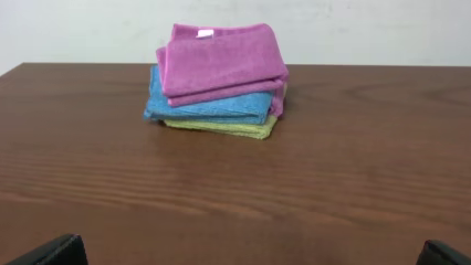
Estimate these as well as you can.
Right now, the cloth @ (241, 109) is 32cm from the gripper tips.
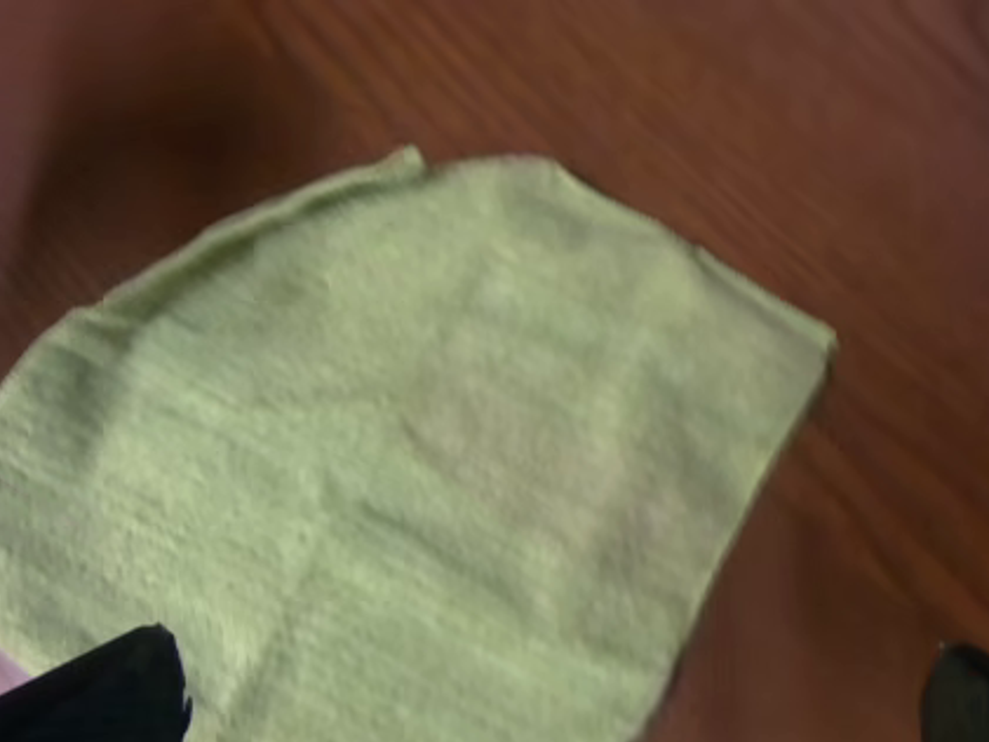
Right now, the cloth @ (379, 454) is 24cm from the gripper tips.
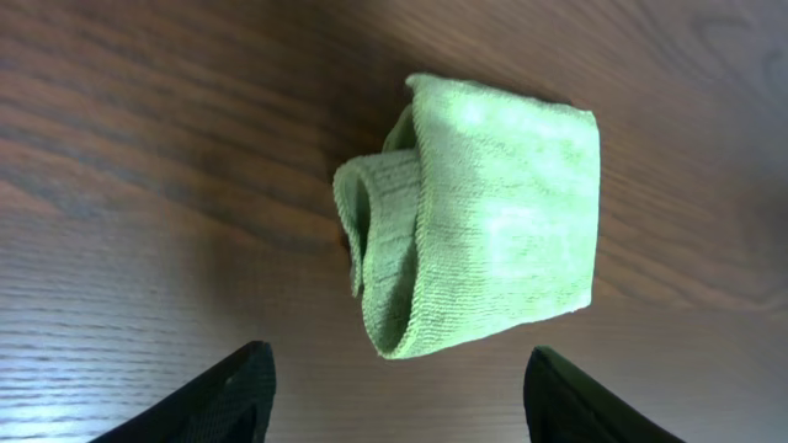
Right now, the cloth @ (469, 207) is 9cm from the gripper tips.
